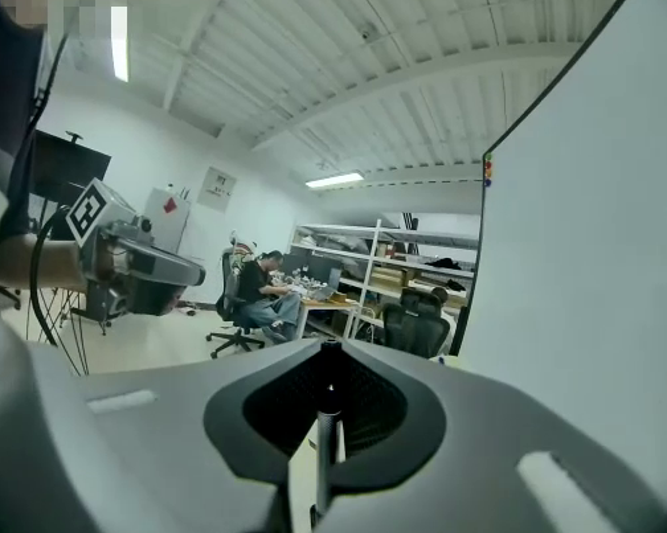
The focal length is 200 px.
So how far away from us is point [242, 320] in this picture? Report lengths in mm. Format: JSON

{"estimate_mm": 1765}

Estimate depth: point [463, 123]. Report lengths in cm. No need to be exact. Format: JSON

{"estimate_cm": 147}

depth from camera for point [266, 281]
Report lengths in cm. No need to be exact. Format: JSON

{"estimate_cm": 217}

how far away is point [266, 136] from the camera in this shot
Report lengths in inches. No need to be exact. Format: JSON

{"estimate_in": 94}

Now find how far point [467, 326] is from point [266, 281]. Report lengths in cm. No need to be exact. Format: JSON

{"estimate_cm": 198}

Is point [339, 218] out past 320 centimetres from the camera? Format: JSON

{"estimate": true}

